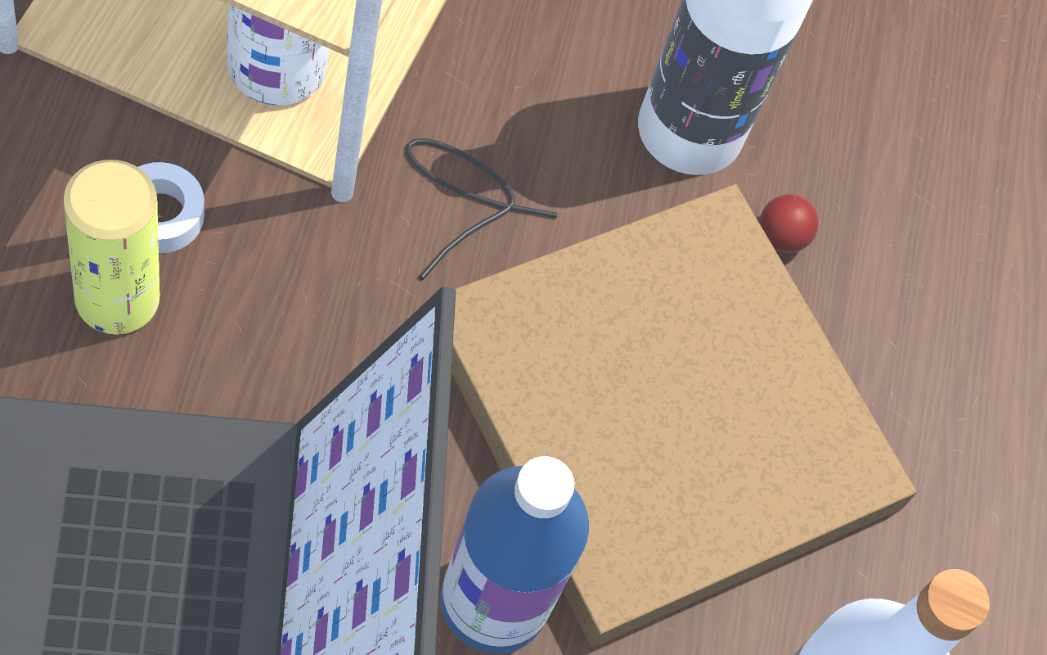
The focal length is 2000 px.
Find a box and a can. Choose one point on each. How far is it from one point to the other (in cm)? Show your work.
Box: pixel (674, 407), depth ≈ 126.4 cm
Can: pixel (113, 246), depth ≈ 115.2 cm
Difference across the image ≈ 34.6 cm
Depth difference = 126.4 − 115.2 = 11.2 cm
Straight-line distance = √(difference across the image² + depth difference²) = √(34.6² + 11.2²) = 36.4 cm
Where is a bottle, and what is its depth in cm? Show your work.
Location: (514, 555)
Edge pixels: (462, 527), (568, 580)
Apparent size = √((568 − 462)² + (580 − 527)²) = 119 px
Real size ≈ 6.6 cm
Distance from the camera = focal length × real size ÷ apparent size = 2000 × 6.6 ÷ 119 = 110.9 cm
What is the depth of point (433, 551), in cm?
100.3
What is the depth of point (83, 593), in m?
1.174
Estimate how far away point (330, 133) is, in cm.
134.1
